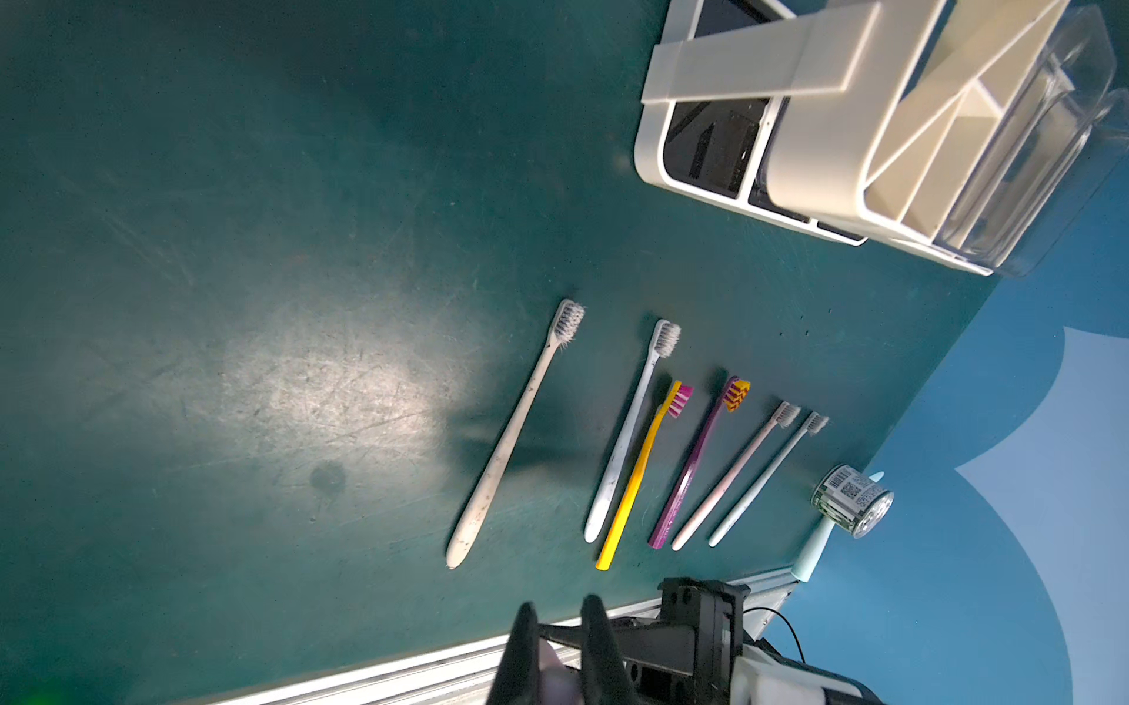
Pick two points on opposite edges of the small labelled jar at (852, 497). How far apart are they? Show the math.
Real size ~ 7.1 cm
Edges: (835, 523), (867, 477)
Apparent size = sqrt((867 - 835)**2 + (523 - 477)**2) = 56 px
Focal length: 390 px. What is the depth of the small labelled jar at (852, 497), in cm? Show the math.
Depth = focal length * real size / apparent size = 390 * 7.1 / 56 = 49.4 cm
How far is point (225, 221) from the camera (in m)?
0.142
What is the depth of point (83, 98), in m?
0.115
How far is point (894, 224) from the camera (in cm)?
13.5
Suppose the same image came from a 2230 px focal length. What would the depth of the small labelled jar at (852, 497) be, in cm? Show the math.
Depth = focal length * real size / apparent size = 2230 * 7.1 / 56 = 282.7 cm
